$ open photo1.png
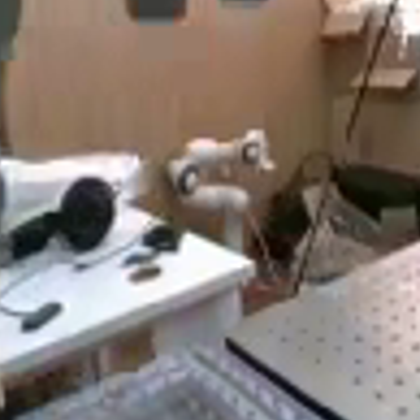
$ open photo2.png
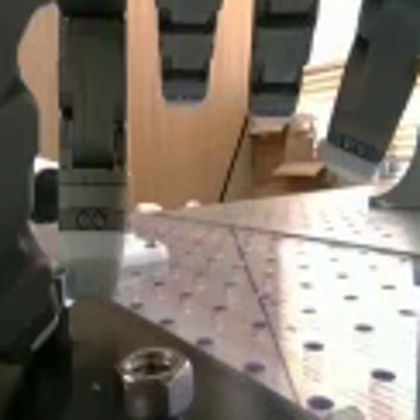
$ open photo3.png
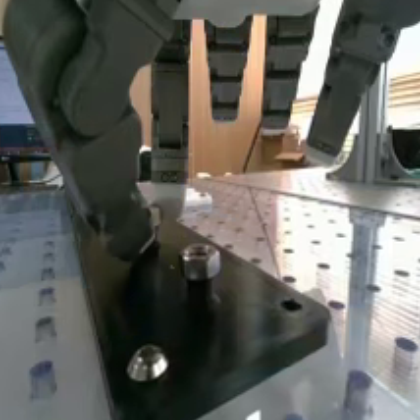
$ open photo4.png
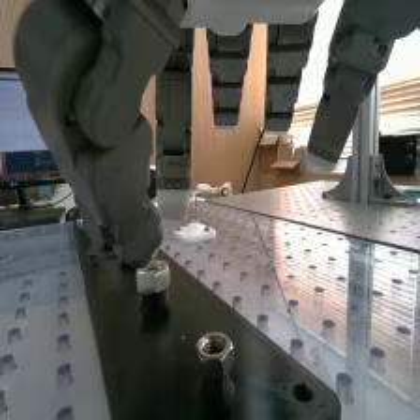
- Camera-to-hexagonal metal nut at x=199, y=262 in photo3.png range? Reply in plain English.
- 0.09 meters.
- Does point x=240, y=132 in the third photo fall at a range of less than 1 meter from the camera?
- no
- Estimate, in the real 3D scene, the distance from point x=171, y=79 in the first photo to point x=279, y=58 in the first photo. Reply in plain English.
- Just about 0.71 meters.
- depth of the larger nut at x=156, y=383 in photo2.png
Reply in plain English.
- About 0.08 meters.
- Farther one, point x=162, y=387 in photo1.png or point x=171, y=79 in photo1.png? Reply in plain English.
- Point x=171, y=79 in photo1.png is farther.
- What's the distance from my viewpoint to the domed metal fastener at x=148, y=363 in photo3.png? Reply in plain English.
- About 0.06 meters from the camera.
